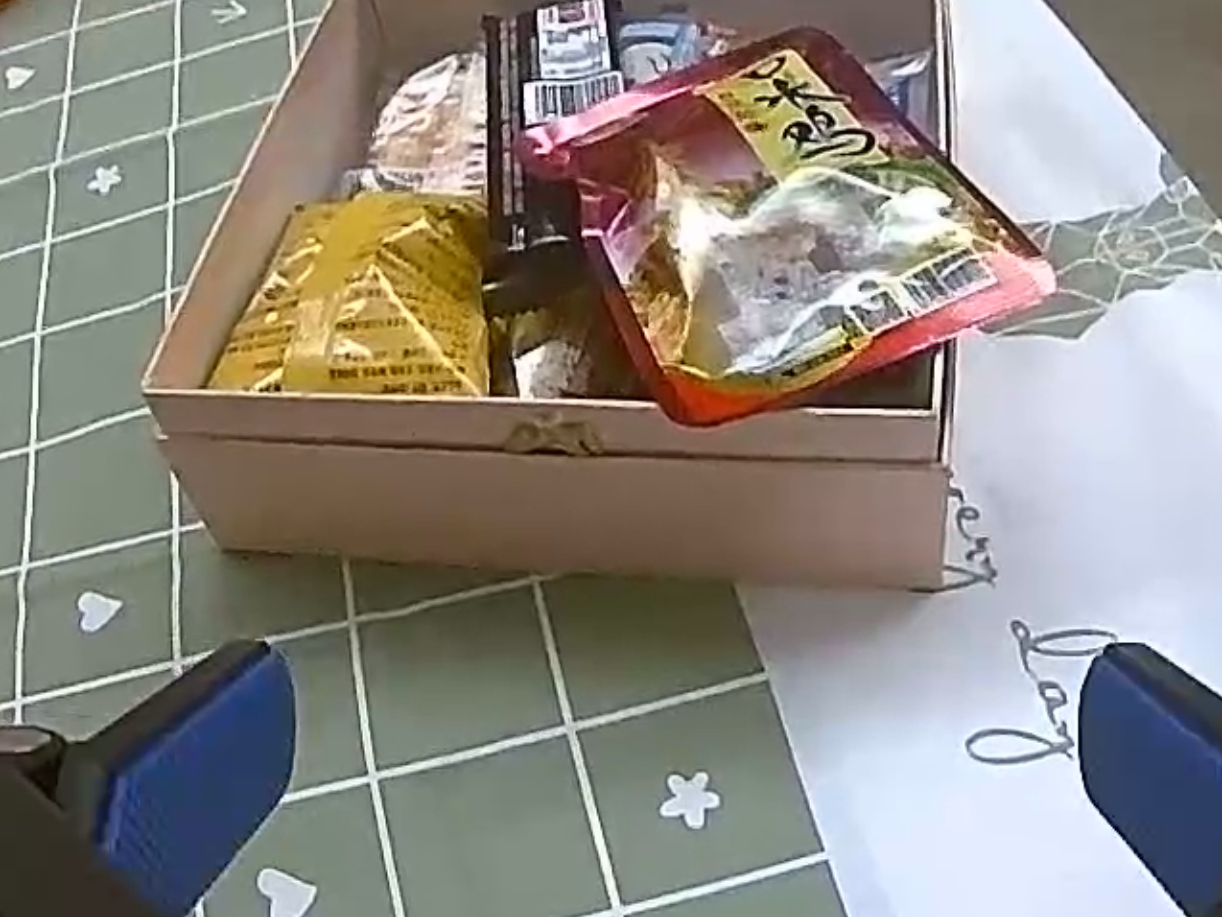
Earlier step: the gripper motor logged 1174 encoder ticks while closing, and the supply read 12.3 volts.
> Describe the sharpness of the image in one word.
Soft
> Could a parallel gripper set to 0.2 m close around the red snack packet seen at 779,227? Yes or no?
Yes.
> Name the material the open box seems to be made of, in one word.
Cardboard
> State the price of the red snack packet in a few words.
Can't tell from the photo.
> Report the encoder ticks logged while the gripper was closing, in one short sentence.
The gripper motor logged 1174 encoder ticks while closing.
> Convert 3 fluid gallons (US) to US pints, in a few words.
24 US pints
